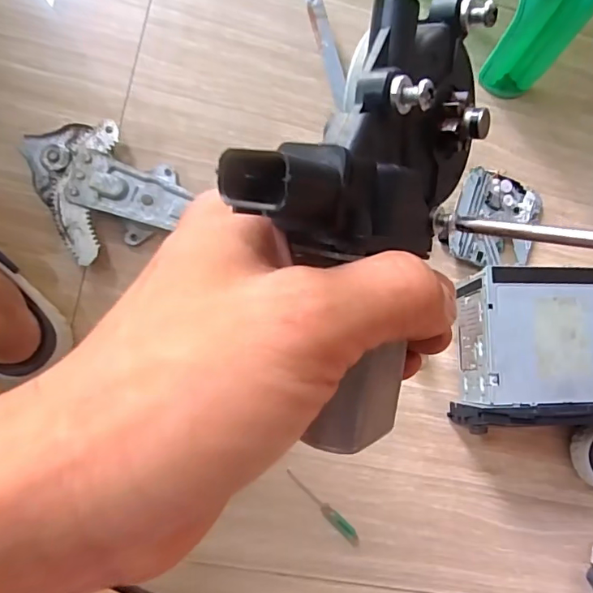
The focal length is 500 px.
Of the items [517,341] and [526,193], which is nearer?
[517,341]

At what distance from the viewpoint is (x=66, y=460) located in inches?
3.93

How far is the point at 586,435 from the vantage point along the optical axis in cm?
57.8

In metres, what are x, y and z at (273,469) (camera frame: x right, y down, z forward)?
(-0.024, 0.212, 0.595)

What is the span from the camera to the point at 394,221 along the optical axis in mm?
147

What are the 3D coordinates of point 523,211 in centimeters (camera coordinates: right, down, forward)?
(30.0, -10.9, 62.5)

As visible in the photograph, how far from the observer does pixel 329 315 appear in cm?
10.8

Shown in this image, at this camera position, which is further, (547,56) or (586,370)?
(547,56)

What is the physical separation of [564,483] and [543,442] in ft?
0.198

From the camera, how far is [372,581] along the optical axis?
0.596 metres

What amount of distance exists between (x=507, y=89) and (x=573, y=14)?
0.415ft

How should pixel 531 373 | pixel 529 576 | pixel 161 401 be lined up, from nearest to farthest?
1. pixel 161 401
2. pixel 531 373
3. pixel 529 576

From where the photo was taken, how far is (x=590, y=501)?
0.602m

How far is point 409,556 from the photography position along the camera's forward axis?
0.600 metres

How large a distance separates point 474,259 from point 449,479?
0.940 ft

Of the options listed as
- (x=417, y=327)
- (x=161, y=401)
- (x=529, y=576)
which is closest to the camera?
(x=161, y=401)

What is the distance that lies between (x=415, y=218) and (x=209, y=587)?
1.824 feet

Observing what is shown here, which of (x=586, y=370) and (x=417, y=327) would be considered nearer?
(x=417, y=327)

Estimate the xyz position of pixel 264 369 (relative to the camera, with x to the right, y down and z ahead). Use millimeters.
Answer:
(-6, 16, 104)

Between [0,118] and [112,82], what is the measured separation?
13.2 centimetres

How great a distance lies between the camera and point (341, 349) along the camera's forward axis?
110mm

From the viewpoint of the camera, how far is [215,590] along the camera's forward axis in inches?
22.08

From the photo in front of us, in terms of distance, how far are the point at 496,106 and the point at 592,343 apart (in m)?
0.344
